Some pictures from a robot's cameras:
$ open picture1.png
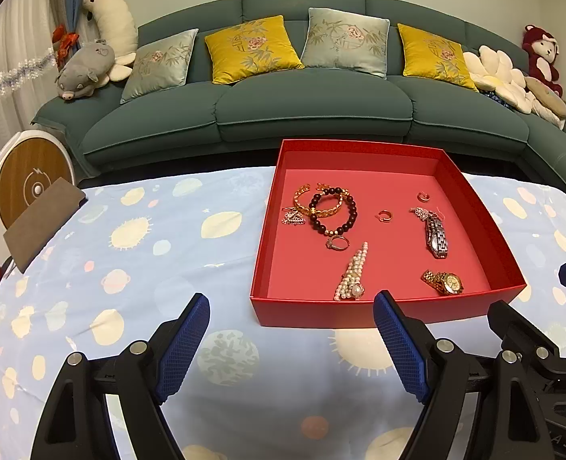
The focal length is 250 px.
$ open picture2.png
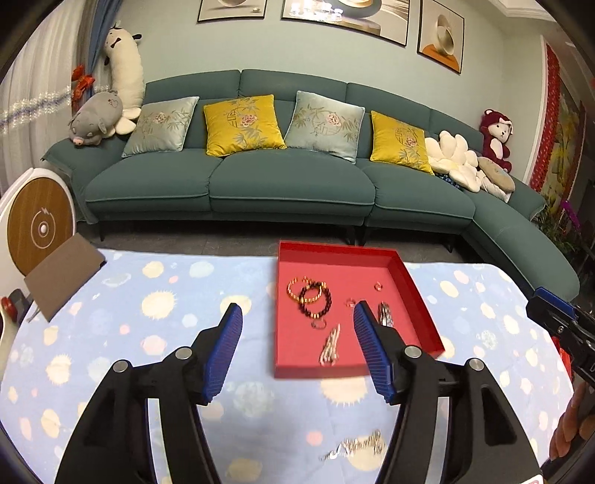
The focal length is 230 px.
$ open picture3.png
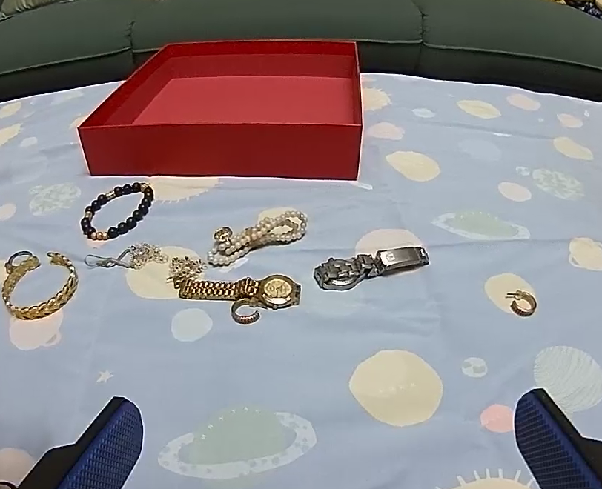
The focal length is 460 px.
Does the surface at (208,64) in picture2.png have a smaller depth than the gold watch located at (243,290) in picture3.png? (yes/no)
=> No.
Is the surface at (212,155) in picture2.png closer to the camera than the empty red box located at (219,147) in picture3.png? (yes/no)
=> No.
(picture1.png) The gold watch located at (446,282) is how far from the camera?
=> 0.189 meters.
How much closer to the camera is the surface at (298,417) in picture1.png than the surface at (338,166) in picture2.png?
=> 0.898 meters.
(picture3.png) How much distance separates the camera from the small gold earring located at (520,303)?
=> 0.261 meters.
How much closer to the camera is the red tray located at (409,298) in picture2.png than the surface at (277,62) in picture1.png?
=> 0.568 meters.
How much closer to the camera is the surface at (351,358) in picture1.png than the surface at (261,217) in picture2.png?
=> 0.789 meters.
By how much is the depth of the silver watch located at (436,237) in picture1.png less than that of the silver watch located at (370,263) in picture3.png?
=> 0.053 meters.
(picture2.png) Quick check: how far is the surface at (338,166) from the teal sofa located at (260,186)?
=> 0.405 meters.
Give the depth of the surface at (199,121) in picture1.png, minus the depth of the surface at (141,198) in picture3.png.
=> 0.433 meters.
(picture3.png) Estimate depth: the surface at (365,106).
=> 0.472 meters.
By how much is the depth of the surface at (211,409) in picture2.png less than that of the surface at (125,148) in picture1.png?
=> 0.615 meters.
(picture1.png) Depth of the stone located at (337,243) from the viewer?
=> 0.253 meters.
